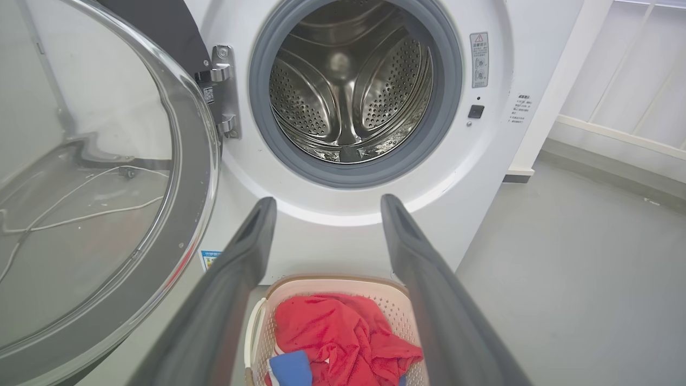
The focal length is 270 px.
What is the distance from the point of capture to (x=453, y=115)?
453 mm

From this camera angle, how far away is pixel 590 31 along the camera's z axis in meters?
0.914

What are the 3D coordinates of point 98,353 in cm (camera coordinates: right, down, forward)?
(-22.4, 14.8, 23.1)

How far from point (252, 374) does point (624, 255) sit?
4.003ft

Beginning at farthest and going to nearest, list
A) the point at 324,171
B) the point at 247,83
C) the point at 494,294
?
the point at 494,294, the point at 324,171, the point at 247,83

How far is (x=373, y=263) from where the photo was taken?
62.0 centimetres

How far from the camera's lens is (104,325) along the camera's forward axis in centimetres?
25.3

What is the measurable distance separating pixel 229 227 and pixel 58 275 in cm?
30.1

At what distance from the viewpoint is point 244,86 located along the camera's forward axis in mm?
400

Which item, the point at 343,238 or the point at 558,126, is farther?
the point at 558,126

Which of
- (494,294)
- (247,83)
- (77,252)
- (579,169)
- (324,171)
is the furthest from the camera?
(579,169)

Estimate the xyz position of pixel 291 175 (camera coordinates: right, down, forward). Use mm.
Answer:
(-97, -33, 495)

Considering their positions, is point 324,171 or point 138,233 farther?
point 324,171

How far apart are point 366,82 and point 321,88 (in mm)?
132

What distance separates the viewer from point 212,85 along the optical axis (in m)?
0.357

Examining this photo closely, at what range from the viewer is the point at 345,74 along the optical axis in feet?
2.459

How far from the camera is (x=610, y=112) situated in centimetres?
144.4

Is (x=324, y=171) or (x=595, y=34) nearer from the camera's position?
(x=324, y=171)

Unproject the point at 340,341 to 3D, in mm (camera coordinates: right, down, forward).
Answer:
(-5, 270, 485)

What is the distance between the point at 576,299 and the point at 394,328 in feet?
1.891

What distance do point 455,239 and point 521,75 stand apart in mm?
347

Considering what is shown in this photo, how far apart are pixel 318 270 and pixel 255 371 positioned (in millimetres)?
250

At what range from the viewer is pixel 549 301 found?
0.721m
